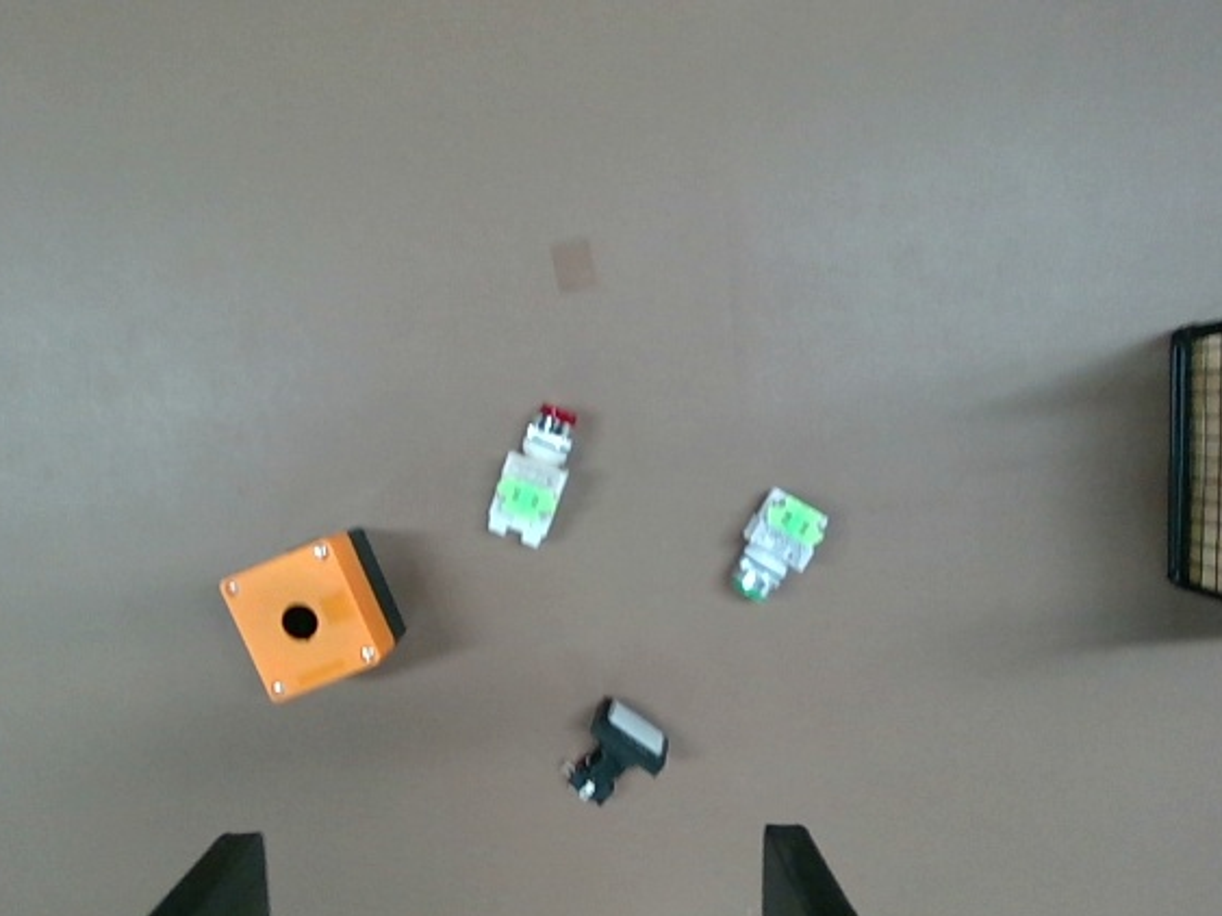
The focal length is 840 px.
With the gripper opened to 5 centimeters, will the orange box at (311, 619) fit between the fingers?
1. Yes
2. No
2. No
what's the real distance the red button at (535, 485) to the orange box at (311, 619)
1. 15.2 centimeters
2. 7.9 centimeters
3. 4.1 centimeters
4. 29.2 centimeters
1. 15.2 centimeters
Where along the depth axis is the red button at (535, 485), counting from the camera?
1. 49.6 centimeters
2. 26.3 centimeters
1. 49.6 centimeters
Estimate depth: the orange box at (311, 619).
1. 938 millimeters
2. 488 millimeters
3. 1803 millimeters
2. 488 millimeters
